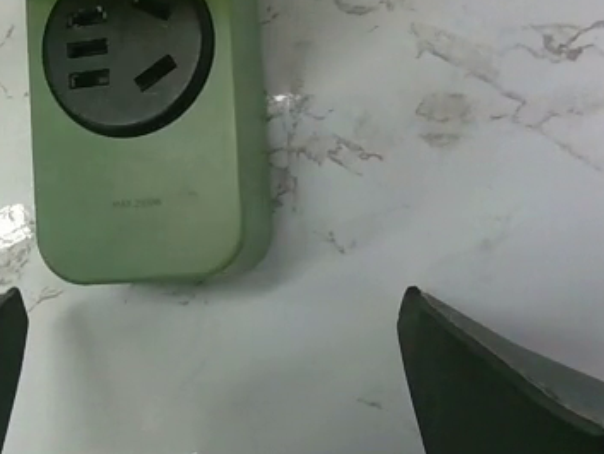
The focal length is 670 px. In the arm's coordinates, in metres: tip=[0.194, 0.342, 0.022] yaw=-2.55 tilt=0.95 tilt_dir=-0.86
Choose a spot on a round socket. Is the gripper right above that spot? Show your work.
Round socket: at (129, 33)
Spot straight below the gripper: (220, 309)
Gap right in the image ≈ -0.012 m
Gap up in the image ≈ 0.055 m
Image right, in the arm's axes = (cos(yaw), sin(yaw)) = (cos(-2.55), sin(-2.55)) = (-0.830, -0.558)
Image up, in the arm's axes = (-sin(yaw), cos(yaw)) = (0.558, -0.830)
Move = gap right × image right + gap up × image up = -0.012 × (-0.830, -0.558) + 0.055 × (0.558, -0.830) = (0.041, -0.039) m
New position = tip + move = (0.194, 0.342) + (0.041, -0.039) = (0.235, 0.303) m
Distance to move = √(0.041² + (-0.039)²) = 0.057 m
Lined up (within 0.02 m)? 0.057 ≥ 0.02, so no
